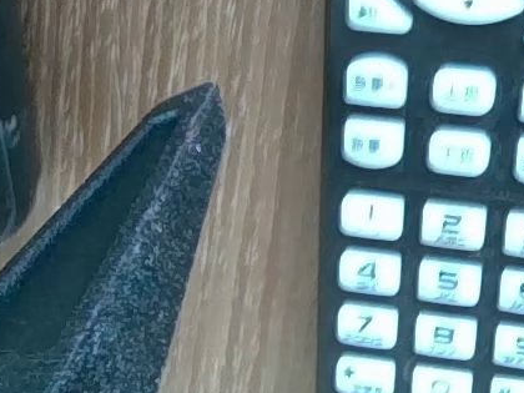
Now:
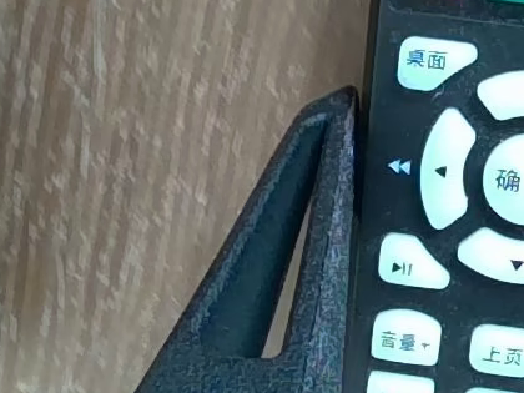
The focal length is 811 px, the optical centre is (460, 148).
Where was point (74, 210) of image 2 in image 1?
[124, 28]
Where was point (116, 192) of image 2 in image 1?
[158, 8]
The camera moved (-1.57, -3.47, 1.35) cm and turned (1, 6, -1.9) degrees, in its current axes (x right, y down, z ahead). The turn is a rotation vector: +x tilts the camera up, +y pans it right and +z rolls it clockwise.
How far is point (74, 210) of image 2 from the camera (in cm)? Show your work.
In image 1: (124, 28)
Lens distortion: small
With the camera's turn undone = (124, 28) rotated by (-1, -6, 1.9) degrees = (25, 24)
Disparity in y = 24 - 210 = -186 px
Pixels from centre = 24 - 148 = -124 px
Depth = (focal length · move down - pixels from centre · move ahead) / disparity = (811 · (-3.47) - (-124) · 1.35) / (-186) = (-2814.17 - (-167.4)) / (-186) = -2646.77 / (-186) = 14.2 cm
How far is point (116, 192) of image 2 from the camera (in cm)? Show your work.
In image 1: (158, 8)
Lens distortion: small
With the camera's turn undone = (158, 8) rotated by (-1, -6, 1.9) degrees = (63, 5)
Disparity in y = 5 - 192 = -187 px
Pixels from centre = 5 - 148 = -143 px
Depth = (focal length · move down - pixels from centre · move ahead) / disparity = (811 · (-3.47) - (-143) · 1.35) / (-187) = (-2814.17 - (-193.05)) / (-187) = -2621.12 / (-187) = 14.0 cm
